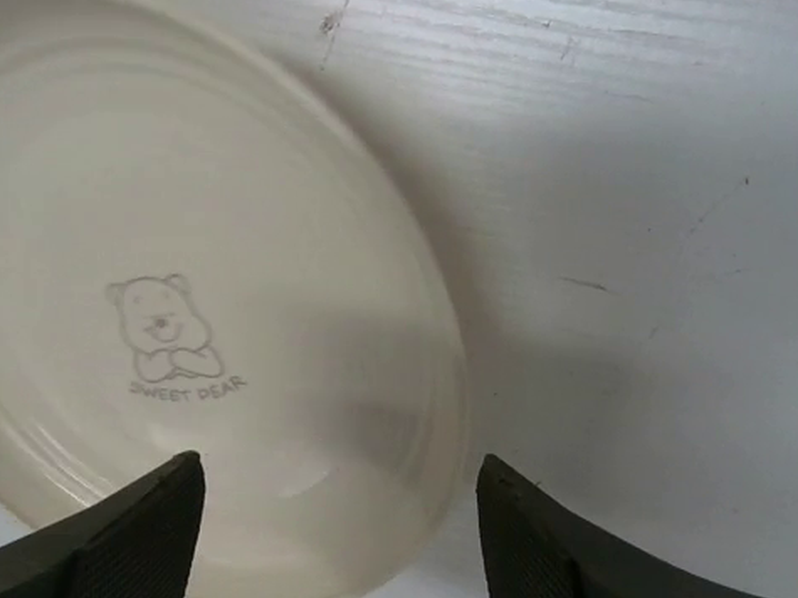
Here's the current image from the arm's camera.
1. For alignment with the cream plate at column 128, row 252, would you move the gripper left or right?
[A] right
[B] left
B
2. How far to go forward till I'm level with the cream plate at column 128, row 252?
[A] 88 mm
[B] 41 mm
A
